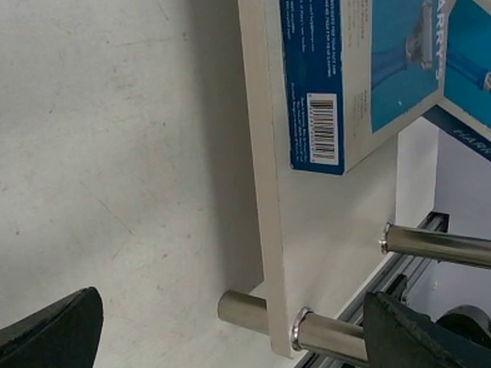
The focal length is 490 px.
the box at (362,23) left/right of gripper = Right.
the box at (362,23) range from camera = 10.1 inches.
